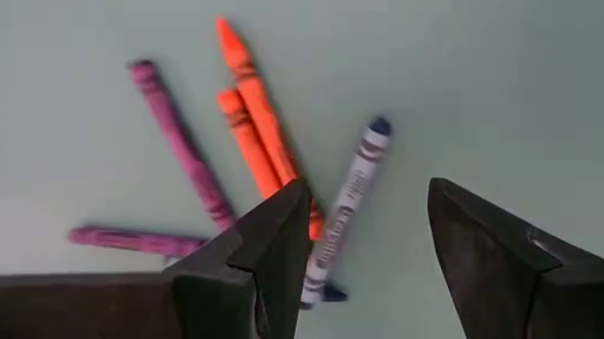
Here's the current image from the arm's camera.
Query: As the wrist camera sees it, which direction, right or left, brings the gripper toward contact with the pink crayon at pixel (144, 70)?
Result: Left.
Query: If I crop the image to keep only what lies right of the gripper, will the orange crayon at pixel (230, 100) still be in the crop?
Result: No.
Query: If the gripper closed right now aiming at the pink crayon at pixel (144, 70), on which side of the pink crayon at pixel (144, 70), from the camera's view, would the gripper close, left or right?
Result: Right.
